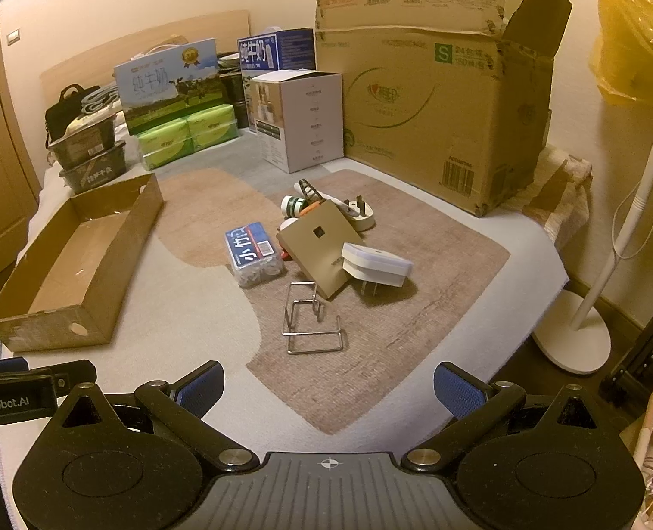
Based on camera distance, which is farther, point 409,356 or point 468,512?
point 409,356

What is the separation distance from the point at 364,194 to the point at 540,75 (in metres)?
0.389

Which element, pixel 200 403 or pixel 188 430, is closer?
pixel 188 430

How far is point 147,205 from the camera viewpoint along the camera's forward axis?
0.478 metres

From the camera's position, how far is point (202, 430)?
6.3 centimetres

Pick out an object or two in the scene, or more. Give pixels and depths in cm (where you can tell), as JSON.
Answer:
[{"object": "bent shiny metal wire stand", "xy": [312, 333]}, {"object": "large brown printed carton", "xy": [429, 118], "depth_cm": 44.0}, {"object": "white rounded plastic plug adapter", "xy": [375, 267], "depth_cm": 30.9}, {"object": "blue printed label", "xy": [255, 254], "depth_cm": 36.5}]

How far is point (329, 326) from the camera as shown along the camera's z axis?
321mm

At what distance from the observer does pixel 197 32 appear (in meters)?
1.443

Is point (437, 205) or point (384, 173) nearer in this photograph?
point (437, 205)

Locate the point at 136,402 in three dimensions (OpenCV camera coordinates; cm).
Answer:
(-5.5, 3.8, 7.4)

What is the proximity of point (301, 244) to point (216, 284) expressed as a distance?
119mm

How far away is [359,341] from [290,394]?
3.32 inches

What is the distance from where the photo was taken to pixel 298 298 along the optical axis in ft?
1.156

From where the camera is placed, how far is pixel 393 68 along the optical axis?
0.440 meters

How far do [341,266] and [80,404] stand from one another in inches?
12.35

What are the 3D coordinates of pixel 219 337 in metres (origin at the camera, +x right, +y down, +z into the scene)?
(-0.111, 0.074, 0.313)

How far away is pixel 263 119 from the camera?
583 millimetres

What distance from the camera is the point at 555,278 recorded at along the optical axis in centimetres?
41.1
